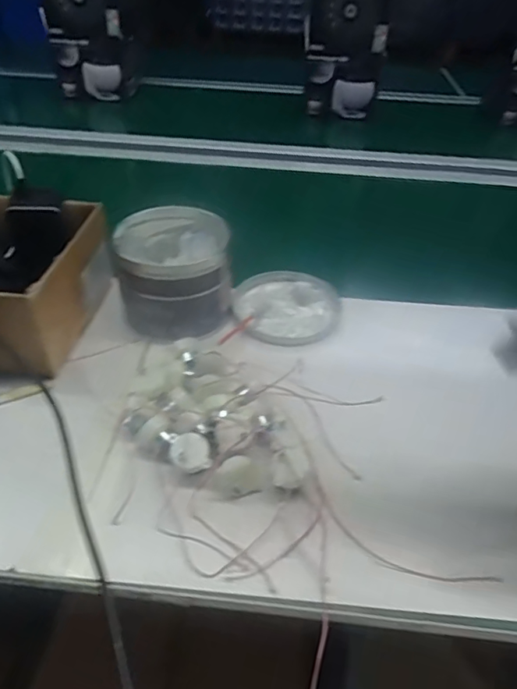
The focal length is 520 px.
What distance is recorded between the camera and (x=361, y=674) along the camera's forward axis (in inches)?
17.93

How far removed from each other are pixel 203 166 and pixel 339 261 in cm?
38.2

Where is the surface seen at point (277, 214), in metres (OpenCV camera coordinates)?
(0.039, -0.271, 1.083)

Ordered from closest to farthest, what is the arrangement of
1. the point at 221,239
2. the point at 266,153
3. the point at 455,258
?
the point at 221,239 → the point at 266,153 → the point at 455,258

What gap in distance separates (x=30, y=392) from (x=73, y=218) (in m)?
0.21

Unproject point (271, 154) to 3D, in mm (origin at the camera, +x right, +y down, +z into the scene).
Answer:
(26, -376, 1033)

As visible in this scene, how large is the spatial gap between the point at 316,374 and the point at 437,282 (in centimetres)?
74.4

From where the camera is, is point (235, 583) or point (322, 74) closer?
point (235, 583)

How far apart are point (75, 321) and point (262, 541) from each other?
312 mm

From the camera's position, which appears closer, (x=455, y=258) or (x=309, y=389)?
(x=309, y=389)

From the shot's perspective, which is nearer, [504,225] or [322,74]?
[504,225]

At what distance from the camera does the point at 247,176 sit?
3.282ft

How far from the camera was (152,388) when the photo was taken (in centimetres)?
50.2

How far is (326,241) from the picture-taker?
1.14m

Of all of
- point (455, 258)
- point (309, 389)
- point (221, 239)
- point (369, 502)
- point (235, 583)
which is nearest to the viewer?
point (235, 583)

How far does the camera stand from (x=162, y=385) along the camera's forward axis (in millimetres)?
503

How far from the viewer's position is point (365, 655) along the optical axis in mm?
461

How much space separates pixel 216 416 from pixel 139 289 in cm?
16.3

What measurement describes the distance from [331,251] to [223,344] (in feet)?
2.20

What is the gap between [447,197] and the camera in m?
0.99

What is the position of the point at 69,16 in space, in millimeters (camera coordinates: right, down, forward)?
(-389, -674, 1075)

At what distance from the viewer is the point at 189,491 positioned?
0.43m

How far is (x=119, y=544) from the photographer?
399 millimetres
